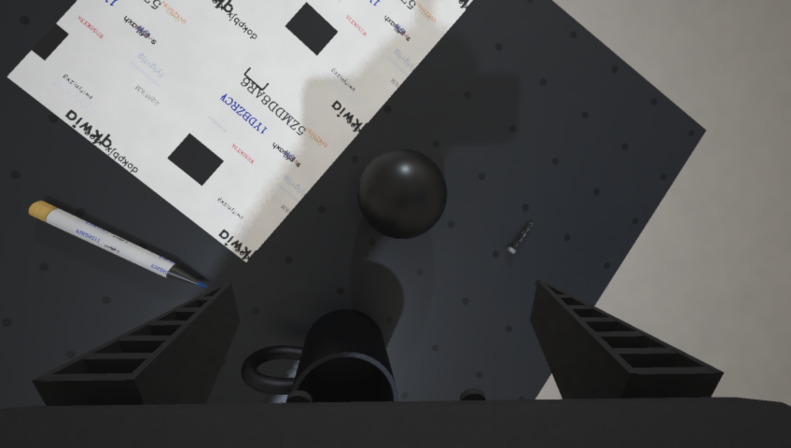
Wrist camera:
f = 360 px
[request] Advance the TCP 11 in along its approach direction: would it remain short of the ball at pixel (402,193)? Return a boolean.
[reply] false
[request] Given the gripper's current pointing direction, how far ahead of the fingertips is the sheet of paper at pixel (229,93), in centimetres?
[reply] 19.4 cm
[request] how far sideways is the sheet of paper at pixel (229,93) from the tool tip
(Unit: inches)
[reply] 4.7 in left
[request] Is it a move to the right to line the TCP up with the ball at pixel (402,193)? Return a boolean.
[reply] true
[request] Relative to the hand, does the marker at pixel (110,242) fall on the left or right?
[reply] left
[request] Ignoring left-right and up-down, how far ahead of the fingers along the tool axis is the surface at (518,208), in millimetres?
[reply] 189 mm
